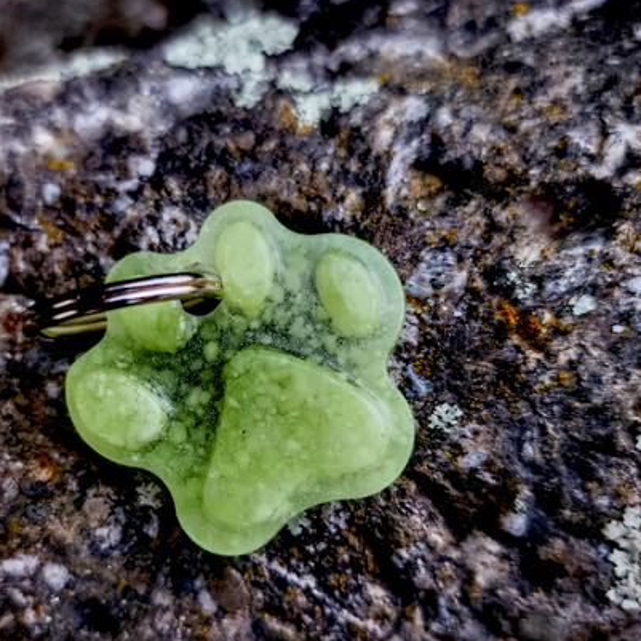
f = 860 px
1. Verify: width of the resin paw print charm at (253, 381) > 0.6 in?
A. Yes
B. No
A.
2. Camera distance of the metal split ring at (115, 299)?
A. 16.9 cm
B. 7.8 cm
B.
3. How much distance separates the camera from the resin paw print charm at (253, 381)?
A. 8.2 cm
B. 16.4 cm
A.
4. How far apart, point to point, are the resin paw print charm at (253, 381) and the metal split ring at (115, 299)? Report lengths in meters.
0.015 m
